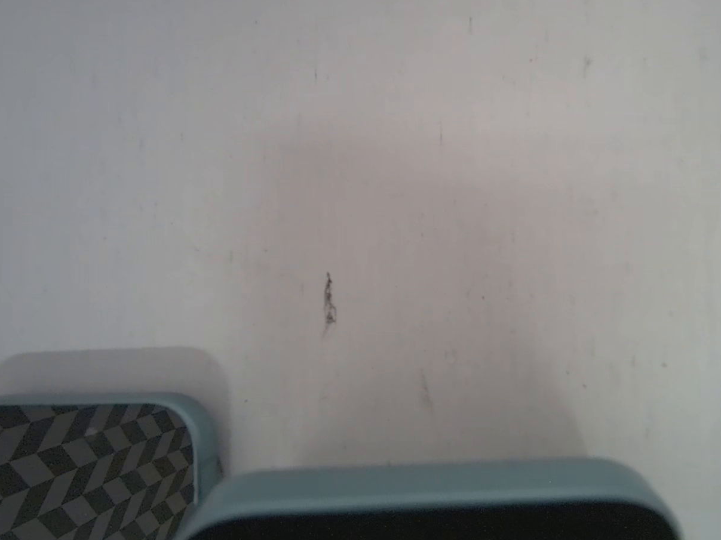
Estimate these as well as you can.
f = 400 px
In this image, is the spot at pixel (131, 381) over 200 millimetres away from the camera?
no

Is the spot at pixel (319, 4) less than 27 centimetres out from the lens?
yes

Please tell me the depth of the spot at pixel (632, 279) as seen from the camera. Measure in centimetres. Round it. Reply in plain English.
The estimated depth of the spot at pixel (632, 279) from the camera is 10 centimetres.

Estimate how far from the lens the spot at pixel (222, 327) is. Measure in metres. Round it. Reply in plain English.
Looking through the camera, the spot at pixel (222, 327) is about 0.12 metres away.

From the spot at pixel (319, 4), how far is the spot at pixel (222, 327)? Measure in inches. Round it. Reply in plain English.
Straight-line distance, the spot at pixel (319, 4) to the spot at pixel (222, 327): 4 inches.

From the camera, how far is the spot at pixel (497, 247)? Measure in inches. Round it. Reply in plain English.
The spot at pixel (497, 247) has a depth from the camera of 4 inches.

